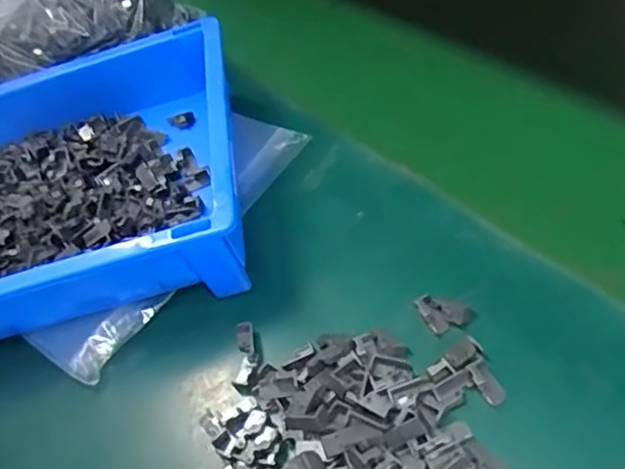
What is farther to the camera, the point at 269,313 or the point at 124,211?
the point at 124,211

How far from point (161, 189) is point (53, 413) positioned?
15.9 cm

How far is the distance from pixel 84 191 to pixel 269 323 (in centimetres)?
16.4

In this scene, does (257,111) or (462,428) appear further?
(257,111)

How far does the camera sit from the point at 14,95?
1.539 ft

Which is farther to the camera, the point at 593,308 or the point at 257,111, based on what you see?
the point at 257,111

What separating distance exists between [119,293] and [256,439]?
0.137 meters

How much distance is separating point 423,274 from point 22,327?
261 millimetres

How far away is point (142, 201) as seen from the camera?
423mm

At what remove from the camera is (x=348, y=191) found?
417mm

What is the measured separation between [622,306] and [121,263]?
27.3 centimetres

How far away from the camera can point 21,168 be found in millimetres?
446

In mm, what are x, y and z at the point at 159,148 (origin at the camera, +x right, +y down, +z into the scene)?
(-115, -65, 454)

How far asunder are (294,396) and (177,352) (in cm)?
9.1

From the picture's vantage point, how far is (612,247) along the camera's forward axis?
0.360m

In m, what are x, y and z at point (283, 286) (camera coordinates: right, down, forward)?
(-0.018, 0.033, 0.384)

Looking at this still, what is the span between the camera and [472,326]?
33.8cm

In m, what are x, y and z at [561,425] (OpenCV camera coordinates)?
(0.119, 0.091, 0.297)

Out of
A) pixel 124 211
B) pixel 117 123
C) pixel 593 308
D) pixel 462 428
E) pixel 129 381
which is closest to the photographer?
pixel 462 428

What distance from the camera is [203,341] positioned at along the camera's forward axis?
0.375 m

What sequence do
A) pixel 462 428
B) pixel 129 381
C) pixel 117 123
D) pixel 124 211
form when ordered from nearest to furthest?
pixel 462 428 < pixel 129 381 < pixel 124 211 < pixel 117 123

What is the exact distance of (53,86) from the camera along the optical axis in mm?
467

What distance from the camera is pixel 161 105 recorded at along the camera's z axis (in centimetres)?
49.4
